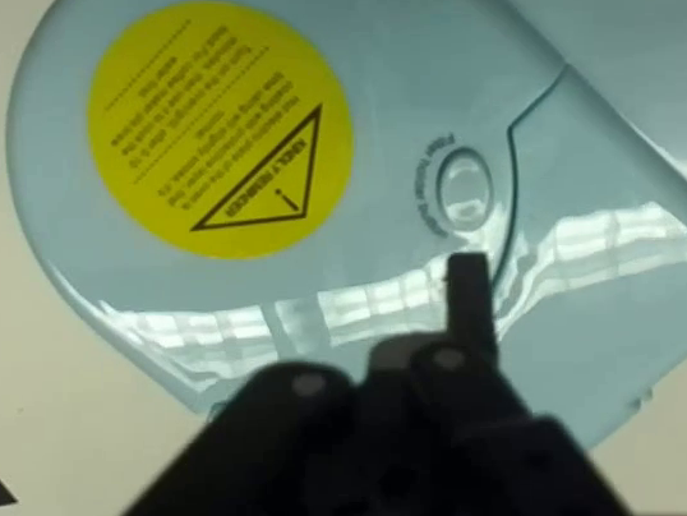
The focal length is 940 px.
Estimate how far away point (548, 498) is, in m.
0.091
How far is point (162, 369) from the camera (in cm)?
25.0
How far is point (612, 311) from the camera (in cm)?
23.7
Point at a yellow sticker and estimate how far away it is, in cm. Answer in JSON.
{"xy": [217, 100], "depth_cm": 22.2}
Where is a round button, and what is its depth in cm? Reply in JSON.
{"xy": [461, 183], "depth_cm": 22.5}
